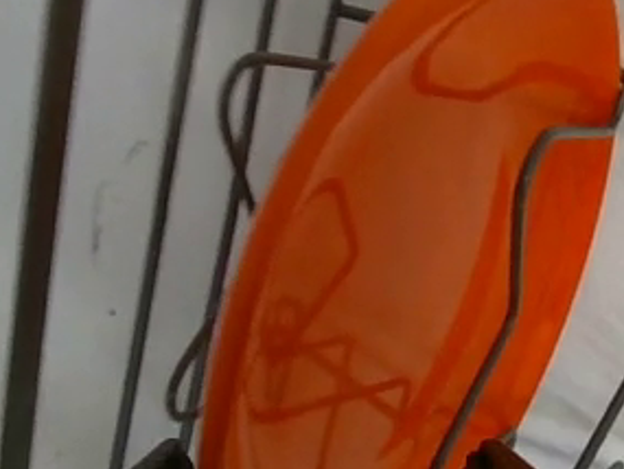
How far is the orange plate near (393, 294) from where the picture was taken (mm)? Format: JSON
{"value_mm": 153}
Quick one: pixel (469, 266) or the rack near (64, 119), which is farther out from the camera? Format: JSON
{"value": "rack near (64, 119)"}
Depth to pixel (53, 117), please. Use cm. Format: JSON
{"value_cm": 28}
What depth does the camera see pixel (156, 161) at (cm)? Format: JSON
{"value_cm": 27}
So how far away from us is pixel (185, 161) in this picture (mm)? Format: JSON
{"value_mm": 267}
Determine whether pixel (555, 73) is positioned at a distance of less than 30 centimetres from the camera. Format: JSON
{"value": true}
